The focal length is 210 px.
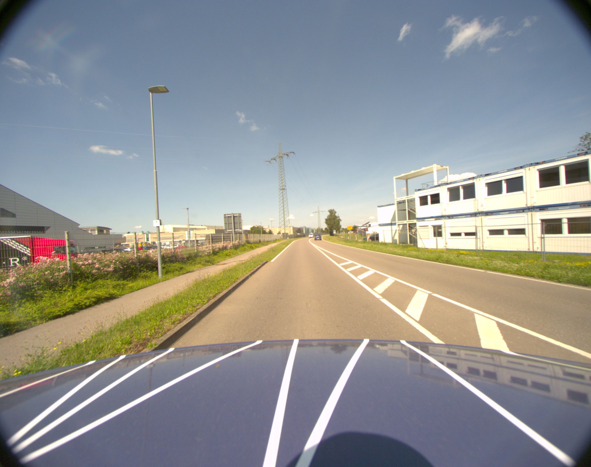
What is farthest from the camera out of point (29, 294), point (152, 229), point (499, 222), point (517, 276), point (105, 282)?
point (499, 222)

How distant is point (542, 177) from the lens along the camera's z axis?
13.7 m

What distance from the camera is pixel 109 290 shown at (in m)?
6.66

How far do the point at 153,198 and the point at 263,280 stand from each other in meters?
5.67

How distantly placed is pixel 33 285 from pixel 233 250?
1386 cm

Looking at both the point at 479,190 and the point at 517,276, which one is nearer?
the point at 517,276

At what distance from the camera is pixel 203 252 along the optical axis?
15.6m

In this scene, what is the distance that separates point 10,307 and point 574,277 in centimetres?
1440

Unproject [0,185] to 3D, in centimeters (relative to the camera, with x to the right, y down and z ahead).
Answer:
(-6860, -1154, 4804)

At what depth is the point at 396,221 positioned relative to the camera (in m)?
25.4

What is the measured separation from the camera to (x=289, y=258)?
14.8 m

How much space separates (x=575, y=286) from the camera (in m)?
5.42

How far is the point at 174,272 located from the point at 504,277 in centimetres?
1305

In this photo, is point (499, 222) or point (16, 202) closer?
point (499, 222)

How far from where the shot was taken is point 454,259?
34.0ft

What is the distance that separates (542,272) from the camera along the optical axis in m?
6.46

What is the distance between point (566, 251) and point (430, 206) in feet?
26.9

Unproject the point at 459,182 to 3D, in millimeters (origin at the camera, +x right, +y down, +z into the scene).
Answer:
(12761, -4185, 16291)

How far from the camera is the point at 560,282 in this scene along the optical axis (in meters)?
5.78

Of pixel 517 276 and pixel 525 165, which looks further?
pixel 525 165

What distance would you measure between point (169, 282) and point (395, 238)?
2755cm

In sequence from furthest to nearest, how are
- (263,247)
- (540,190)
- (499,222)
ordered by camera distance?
(263,247)
(499,222)
(540,190)

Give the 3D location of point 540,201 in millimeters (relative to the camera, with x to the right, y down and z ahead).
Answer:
(14816, -2079, 12606)
